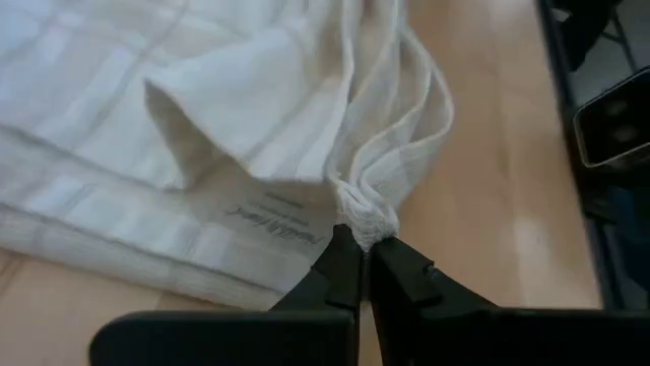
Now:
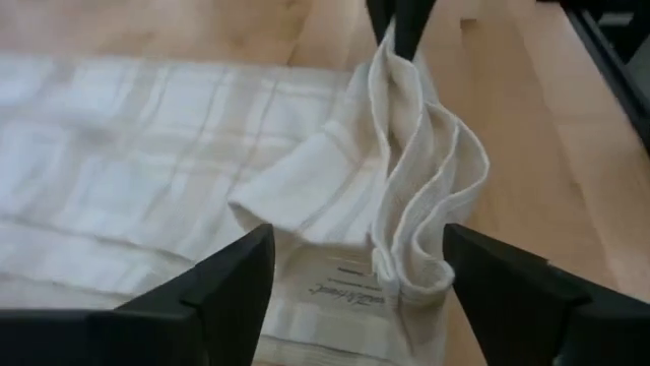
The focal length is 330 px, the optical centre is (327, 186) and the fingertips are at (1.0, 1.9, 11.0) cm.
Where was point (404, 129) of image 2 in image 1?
[366, 53]
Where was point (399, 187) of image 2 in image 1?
[355, 125]
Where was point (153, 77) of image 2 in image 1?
out of view
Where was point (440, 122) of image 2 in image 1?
[408, 59]
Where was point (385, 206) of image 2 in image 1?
[339, 141]
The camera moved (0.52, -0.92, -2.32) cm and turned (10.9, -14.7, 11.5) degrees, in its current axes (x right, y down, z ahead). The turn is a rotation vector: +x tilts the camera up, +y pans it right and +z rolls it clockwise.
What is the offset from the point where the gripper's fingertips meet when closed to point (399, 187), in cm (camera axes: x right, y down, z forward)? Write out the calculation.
Match in image 1: (355, 125)
Lens distortion: small
With the camera's turn undone = (355, 125) rotated by (-10.9, 14.7, -11.5) degrees = (435, 174)
Parallax in x = 435 - 399 = 36 px
Pixels from centre = 435 - 327 = 108 px
Depth = (focal length * move right - pixels from centre * move ahead) / parallax = (330 * 0.52 - 108 * (-2.32)) / 36 = (171.6 - (-250.56)) / 36 = 422.16 / 36 = 11.7 cm
Right of the camera = (x - centre x) * depth / focal length = (399 - 327) * 11.7 / 330 = 2.6 cm
Down from the camera = (y - centre y) * depth / focal length = (187 - 186) * 11.7 / 330 = 0.0 cm
From the fingertips = (right, down, depth) - fingertips = (2.6, 0.0, 11.7) - (1.0, 1.9, 11.0) = (1.6, -1.9, 0.7) cm
Is that point where the fingertips would close? maybe
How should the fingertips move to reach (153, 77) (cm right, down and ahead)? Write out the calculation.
Match in image 1: out of view, so can't triangulate
Depth: about 26.1 cm
Right of the camera: about -13.9 cm
Down from the camera: about -8.7 cm
From the fingertips = (right, down, depth) - fingertips = (-13.9, -8.7, 26.1) - (1.0, 1.9, 11.0) = (-14.9, -10.6, 15.1) cm
Is that point where the fingertips would close? no
